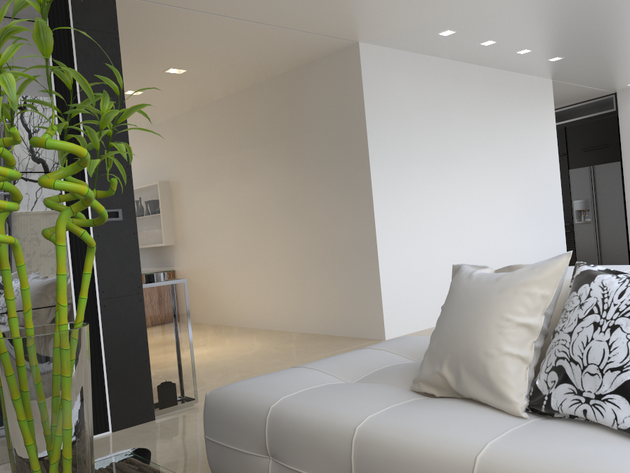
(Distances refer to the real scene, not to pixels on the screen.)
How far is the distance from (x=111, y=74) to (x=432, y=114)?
3837 millimetres

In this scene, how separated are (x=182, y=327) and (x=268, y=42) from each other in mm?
2943

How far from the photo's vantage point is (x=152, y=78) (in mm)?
6648

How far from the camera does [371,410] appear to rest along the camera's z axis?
2.13m

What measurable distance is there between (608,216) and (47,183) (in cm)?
1056

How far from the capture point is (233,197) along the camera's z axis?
779 cm

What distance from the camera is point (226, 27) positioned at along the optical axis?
17.4ft

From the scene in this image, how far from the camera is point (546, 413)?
194cm

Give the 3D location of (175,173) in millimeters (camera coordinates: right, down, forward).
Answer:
(-1968, -894, 8801)

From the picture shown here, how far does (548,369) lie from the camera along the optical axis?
6.28 feet

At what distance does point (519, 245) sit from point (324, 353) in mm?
3403

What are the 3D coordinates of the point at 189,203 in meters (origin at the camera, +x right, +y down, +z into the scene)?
(-1.72, -0.45, 8.57)

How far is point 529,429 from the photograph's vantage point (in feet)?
5.89

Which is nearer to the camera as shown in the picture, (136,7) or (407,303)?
(136,7)

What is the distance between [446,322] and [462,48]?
5090 mm

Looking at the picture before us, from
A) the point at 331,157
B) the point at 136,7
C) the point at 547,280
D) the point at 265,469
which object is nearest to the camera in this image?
the point at 547,280

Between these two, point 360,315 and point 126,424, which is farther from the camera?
point 360,315

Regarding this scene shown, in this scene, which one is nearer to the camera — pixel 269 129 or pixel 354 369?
pixel 354 369

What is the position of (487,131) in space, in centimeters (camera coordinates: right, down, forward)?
(205, -125, 745)

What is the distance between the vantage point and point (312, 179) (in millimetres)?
6675

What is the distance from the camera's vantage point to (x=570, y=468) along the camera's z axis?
1526 mm

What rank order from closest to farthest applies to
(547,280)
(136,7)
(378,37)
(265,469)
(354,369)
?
(547,280), (265,469), (354,369), (136,7), (378,37)

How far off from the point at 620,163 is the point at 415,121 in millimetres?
5202
